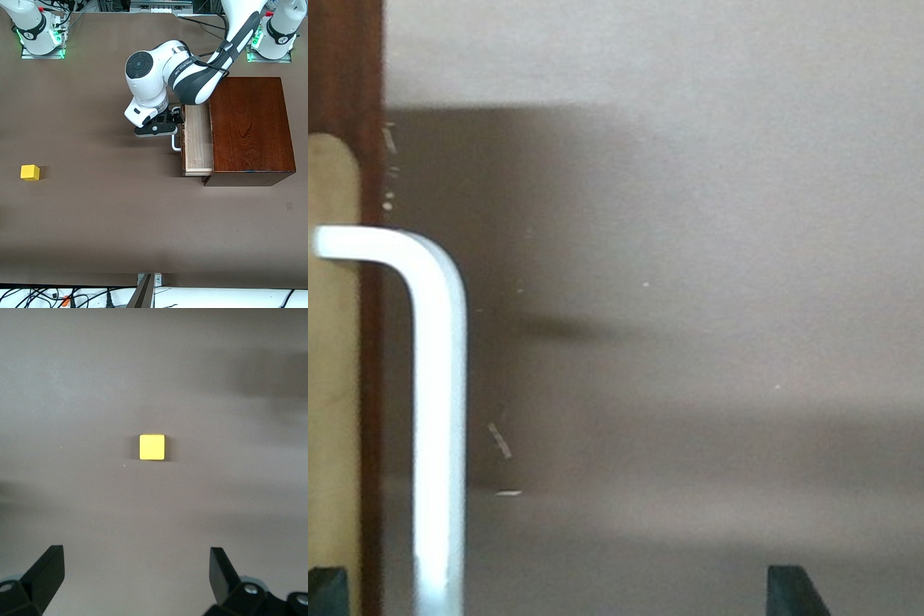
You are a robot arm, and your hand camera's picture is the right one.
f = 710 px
Give the end-effector-frame move to the handle at [437, 472], all three parts. Answer in meters. Answer in a sentence. The gripper-frame move from the fingertips to the handle at [437, 472] is 0.02 m left, 0.03 m up and 0.01 m back.
